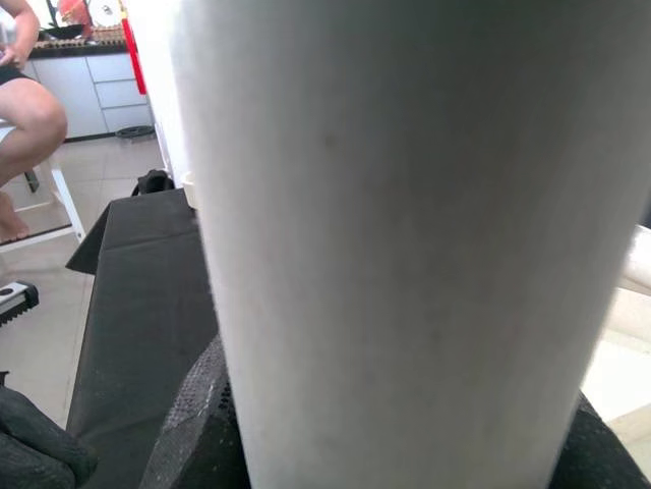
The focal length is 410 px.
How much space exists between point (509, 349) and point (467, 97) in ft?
0.10

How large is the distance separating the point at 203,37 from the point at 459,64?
0.088ft

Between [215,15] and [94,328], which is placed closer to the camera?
[215,15]

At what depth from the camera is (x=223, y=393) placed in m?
0.07

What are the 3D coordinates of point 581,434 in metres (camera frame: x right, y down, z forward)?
(0.040, 0.029, 0.064)

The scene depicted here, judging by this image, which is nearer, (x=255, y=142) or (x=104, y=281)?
(x=255, y=142)

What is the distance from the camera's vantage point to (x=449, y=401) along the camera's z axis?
0.178ft

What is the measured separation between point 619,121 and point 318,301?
0.04 m

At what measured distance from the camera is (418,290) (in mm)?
48

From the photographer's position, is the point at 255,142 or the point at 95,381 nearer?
the point at 255,142

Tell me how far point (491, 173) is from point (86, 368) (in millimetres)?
377

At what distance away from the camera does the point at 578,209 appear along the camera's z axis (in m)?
0.04

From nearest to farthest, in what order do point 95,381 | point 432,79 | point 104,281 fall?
1. point 432,79
2. point 95,381
3. point 104,281

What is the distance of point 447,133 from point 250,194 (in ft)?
0.07

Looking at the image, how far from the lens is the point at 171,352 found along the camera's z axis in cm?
35.0

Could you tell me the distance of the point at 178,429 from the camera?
0.202ft

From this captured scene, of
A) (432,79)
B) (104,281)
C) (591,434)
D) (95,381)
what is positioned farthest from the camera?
(104,281)

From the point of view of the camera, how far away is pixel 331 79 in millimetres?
41

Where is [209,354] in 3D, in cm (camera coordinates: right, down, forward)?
(-2.2, 2.0, 7.6)

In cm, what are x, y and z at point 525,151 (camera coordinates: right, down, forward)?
(2.1, -1.0, 4.2)

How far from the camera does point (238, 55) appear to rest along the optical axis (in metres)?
0.04

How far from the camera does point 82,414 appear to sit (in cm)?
29.6
